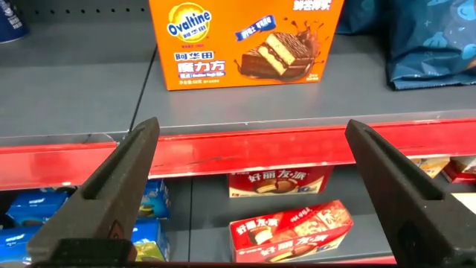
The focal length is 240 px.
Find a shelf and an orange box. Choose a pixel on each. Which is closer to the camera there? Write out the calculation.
Shelf: pixel (88, 88), depth ≈ 28.0 cm
Orange box: pixel (245, 41), depth ≈ 24.7 cm
Depths: 24.7 < 28.0
Closer: orange box
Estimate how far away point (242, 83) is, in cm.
28.3
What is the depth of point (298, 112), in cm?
25.9
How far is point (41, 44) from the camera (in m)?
0.361
